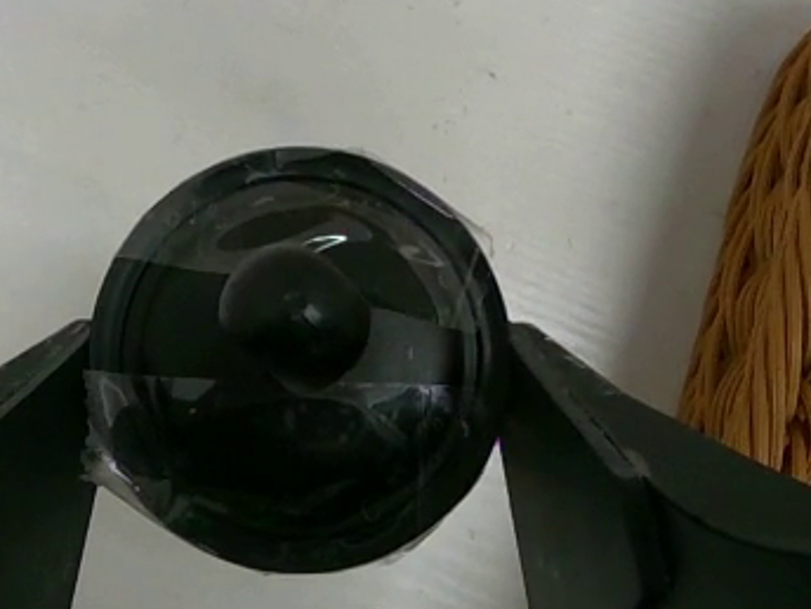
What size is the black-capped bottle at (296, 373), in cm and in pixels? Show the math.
Physical span ~ 6.1 cm
Opposite edges: (275, 569), (321, 151)
Span in the image = sqrt((321 - 275)**2 + (569 - 151)**2) = 421 px
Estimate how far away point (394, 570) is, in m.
0.230
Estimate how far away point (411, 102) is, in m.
0.257
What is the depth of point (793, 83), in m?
0.241
